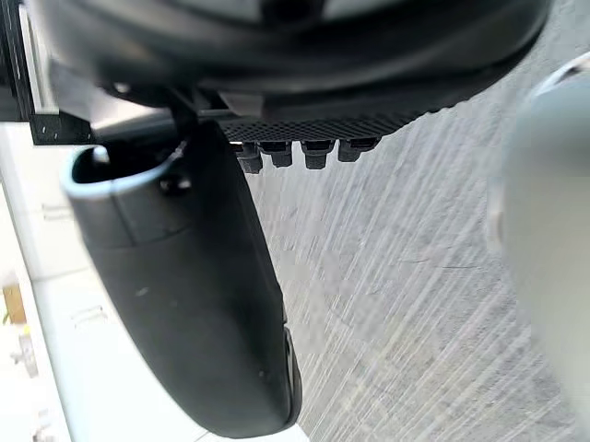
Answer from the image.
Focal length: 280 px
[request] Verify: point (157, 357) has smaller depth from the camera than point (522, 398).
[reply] Yes
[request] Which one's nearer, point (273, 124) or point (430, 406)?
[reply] Point (273, 124)
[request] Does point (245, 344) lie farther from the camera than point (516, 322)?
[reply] No
